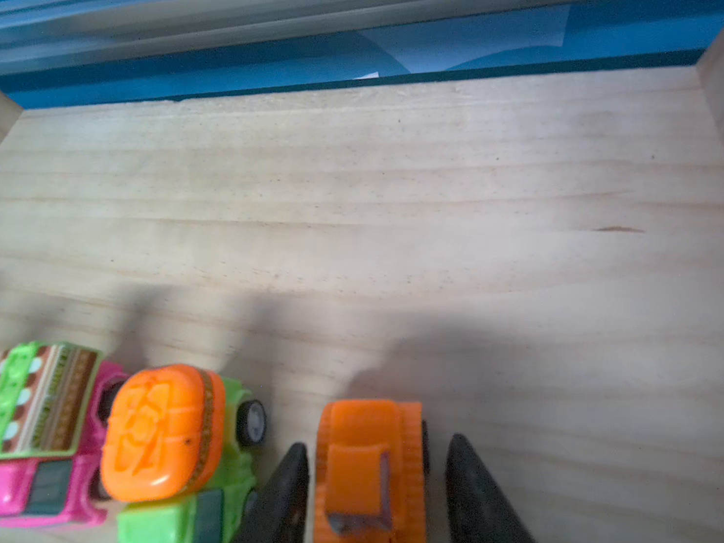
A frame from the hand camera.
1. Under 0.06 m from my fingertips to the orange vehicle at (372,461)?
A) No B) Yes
B
